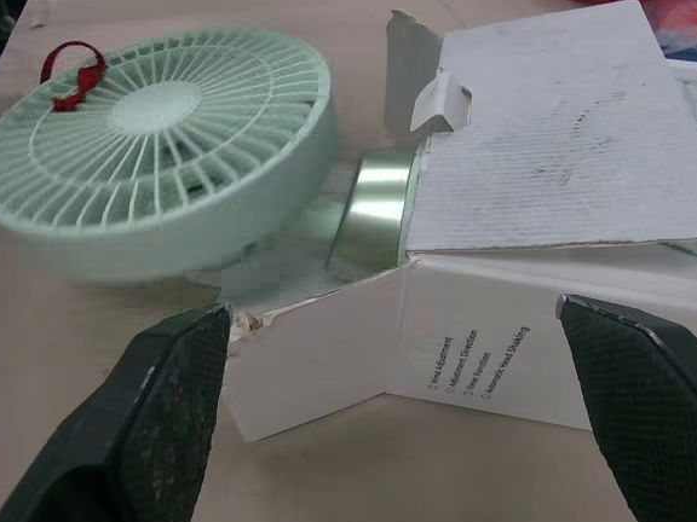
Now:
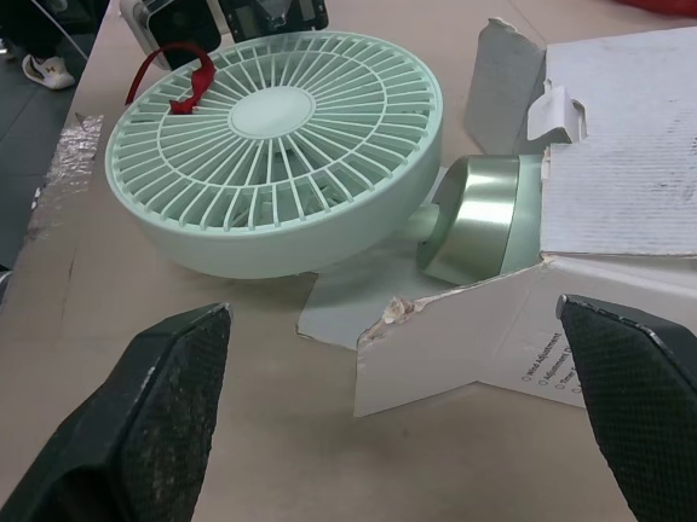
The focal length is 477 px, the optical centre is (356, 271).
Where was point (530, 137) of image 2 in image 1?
[413, 127]
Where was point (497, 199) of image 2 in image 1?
[389, 194]
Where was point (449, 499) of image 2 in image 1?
out of view
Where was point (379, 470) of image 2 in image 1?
[275, 499]
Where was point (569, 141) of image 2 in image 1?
[450, 130]
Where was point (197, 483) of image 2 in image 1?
on the gripper
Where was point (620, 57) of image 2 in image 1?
[514, 41]
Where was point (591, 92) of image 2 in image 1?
[480, 78]
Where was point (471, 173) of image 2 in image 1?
[364, 167]
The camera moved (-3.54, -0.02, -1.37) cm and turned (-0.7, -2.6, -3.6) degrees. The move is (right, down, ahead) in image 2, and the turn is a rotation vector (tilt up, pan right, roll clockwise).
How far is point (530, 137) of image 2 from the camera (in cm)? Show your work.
Same point in image 1: (413, 127)
Lens distortion: small
With the camera's turn undone = (413, 127) rotated by (0.7, 2.6, 3.6) degrees = (445, 124)
Disparity in x = 445 - 530 = -85 px
Pixels from centre = 445 - 356 = 89 px
Depth = (focal length × move right - pixels from centre × move ahead) / disparity = (477 × (-3.54) - 89 × (-1.37)) / (-85) = (-1688.58 - (-121.93)) / (-85) = -1566.65 / (-85) = 18.4 cm
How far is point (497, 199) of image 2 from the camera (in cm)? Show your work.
Same point in image 1: (389, 194)
Lens distortion: small
With the camera's turn undone = (389, 194) rotated by (0.7, 2.6, 3.6) degrees = (416, 191)
Disparity in x = 416 - 497 = -81 px
Pixels from centre = 416 - 356 = 60 px
Depth = (focal length × move right - pixels from centre × move ahead) / disparity = (477 × (-3.54) - 60 × (-1.37)) / (-81) = (-1688.58 - (-82.2)) / (-81) = -1606.38 / (-81) = 19.8 cm
